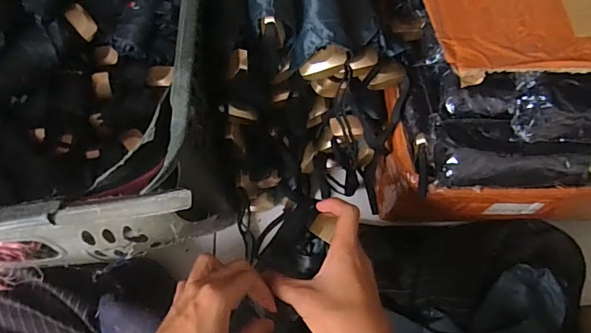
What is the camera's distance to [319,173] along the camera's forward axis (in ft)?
1.87

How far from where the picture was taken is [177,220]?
353 millimetres

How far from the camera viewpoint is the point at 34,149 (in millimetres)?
569

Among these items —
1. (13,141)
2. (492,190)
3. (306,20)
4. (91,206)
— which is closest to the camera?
(91,206)

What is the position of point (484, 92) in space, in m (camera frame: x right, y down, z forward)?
(0.206, -0.081, 0.477)

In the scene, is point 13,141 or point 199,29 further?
point 13,141

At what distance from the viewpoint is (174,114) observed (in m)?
0.34

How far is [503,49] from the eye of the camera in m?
0.35

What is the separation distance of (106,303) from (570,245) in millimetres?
536

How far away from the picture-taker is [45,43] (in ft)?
1.78

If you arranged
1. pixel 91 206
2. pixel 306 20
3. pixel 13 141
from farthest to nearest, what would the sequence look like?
pixel 13 141, pixel 306 20, pixel 91 206

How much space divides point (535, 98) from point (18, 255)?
1.623ft

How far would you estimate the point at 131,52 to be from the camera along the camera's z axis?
1.784ft

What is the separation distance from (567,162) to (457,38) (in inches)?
7.75

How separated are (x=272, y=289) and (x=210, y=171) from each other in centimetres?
17.1

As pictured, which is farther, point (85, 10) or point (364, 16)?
point (85, 10)

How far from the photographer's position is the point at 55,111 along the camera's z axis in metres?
0.58

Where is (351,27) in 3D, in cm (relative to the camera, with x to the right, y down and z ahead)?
(5.7, -14.1, 43.7)

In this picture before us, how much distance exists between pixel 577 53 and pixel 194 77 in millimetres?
331

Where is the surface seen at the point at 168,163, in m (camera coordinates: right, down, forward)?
(-0.095, -0.003, 0.323)

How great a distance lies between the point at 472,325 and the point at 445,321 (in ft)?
0.09

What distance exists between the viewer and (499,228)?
0.52 metres
